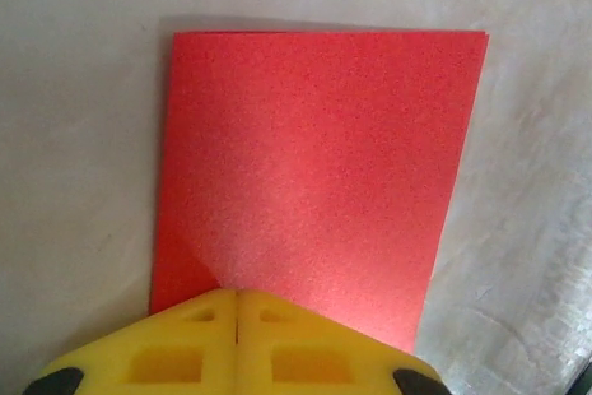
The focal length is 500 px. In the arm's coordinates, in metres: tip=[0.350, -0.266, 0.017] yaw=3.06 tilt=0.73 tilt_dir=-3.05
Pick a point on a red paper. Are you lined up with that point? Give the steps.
Red paper: pixel (312, 144)
Going straight down, the gripper lands at: (232, 312)
Error right in the picture ≈ 0.018 m
Error up in the picture ≈ 0.031 m
Picture right, in the arm's axes = (cos(yaw), sin(yaw)) = (cos(3.06), sin(3.06)) = (-0.997, 0.082)
Picture up, in the arm's axes = (-sin(yaw), cos(yaw)) = (-0.082, -0.997)
Move = error right * picture right + error up * picture up = 0.018 * (-0.997, 0.082) + 0.031 * (-0.082, -0.997) = (-0.020, -0.029) m
New position = tip + move = (0.350, -0.266) + (-0.020, -0.029) = (0.330, -0.295) m
Distance to move = sqrt((-0.020)^2 + (-0.029)^2) = 0.035 m
Lined up (within 0.02 m)? 0.035 >= 0.02, so no
